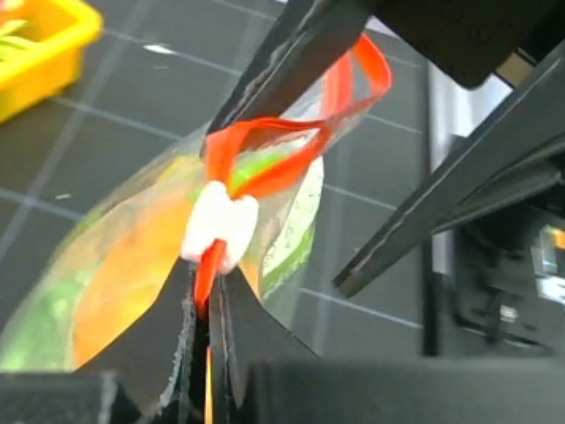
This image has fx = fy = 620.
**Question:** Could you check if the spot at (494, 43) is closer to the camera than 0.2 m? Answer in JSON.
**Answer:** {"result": true}

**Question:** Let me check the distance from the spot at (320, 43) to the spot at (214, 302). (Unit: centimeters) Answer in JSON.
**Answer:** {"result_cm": 7.2}

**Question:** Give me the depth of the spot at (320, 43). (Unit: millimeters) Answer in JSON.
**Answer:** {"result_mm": 151}

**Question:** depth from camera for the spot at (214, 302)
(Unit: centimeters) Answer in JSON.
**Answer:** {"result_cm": 11.2}

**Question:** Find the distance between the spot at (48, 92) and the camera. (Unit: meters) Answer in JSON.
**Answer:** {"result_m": 0.473}

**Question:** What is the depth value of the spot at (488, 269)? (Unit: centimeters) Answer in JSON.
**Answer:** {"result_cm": 48.3}

